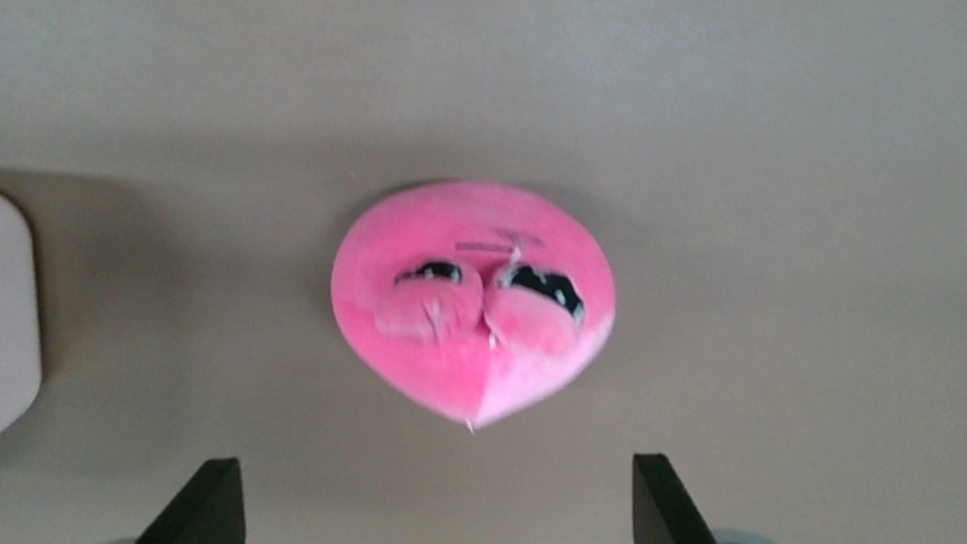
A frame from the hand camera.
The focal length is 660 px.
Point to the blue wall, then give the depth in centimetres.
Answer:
Not visible.
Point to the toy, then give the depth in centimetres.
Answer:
(476, 310), 33.4 centimeters
